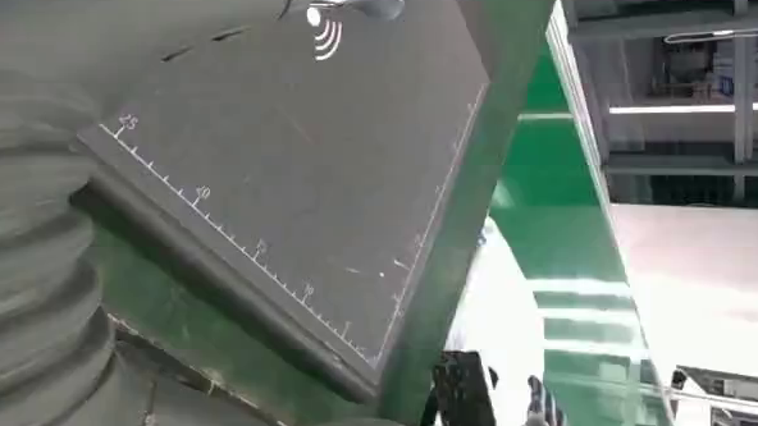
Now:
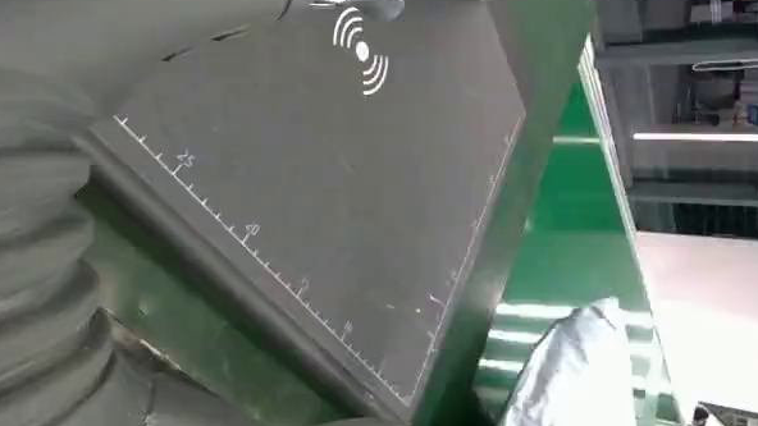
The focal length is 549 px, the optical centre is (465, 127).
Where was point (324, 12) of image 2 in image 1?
out of view
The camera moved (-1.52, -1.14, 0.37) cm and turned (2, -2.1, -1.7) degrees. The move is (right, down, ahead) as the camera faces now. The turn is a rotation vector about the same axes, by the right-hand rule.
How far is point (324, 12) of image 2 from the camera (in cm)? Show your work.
Match in image 1: out of view, so can't triangulate
Estimated depth ≈ 29.6 cm
